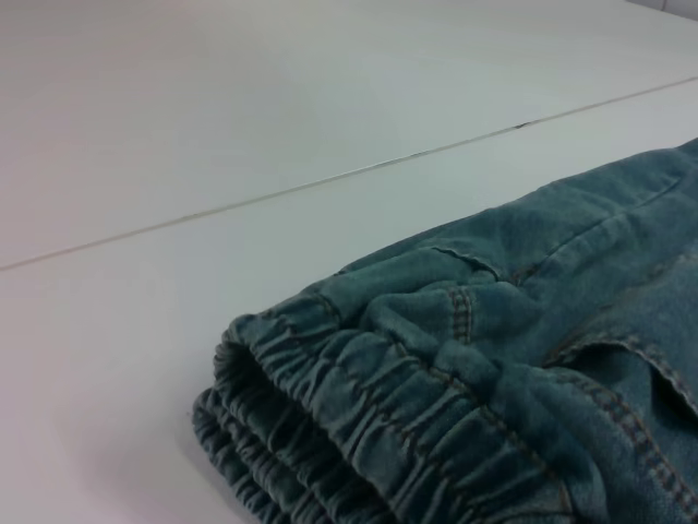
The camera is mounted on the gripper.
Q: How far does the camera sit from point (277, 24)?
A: 73.8 centimetres
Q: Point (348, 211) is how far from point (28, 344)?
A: 19.3 centimetres
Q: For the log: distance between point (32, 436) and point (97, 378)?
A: 3.5 centimetres
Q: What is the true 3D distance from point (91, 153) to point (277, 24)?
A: 35.6 centimetres
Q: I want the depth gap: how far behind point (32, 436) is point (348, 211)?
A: 15.1 centimetres
